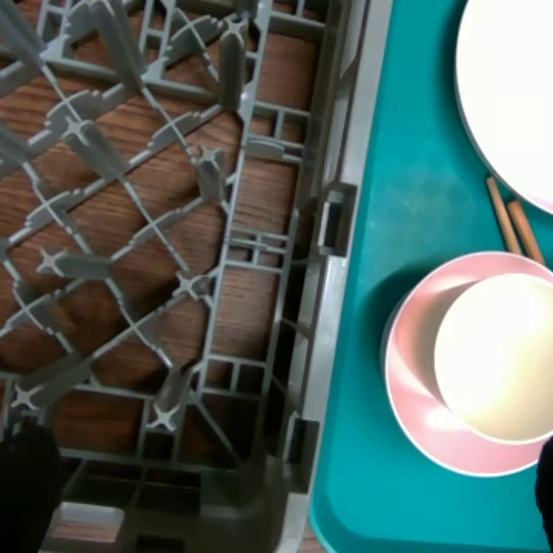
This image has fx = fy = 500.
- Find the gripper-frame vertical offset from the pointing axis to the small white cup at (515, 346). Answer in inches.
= down by 2.1
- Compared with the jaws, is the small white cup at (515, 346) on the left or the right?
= right
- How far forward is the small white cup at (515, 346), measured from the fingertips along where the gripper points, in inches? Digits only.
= 4.6
